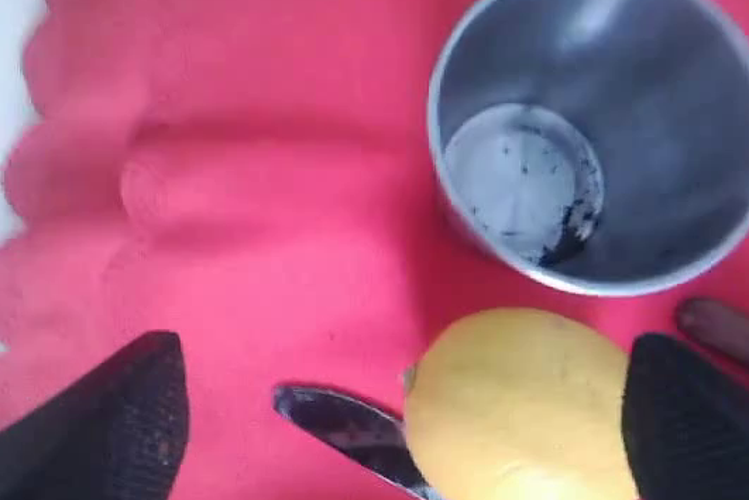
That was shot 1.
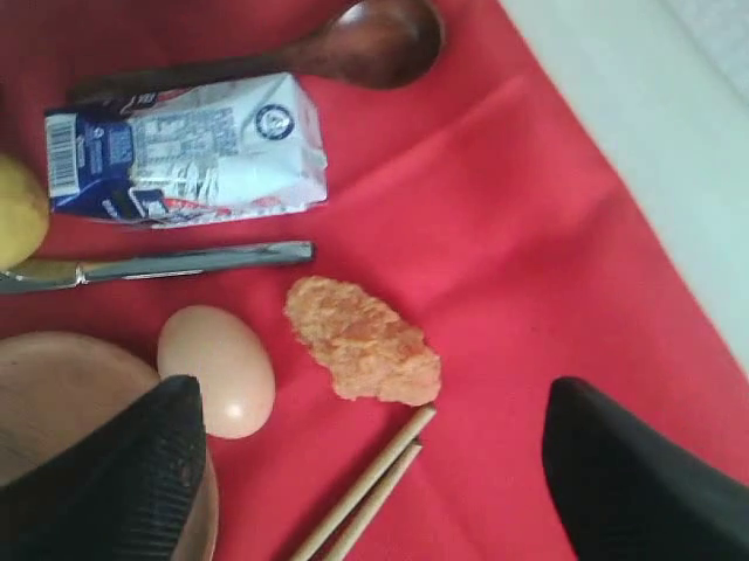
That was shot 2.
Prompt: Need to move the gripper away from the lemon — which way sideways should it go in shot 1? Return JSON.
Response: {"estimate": "left"}

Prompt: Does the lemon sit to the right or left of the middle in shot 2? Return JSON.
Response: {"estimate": "left"}

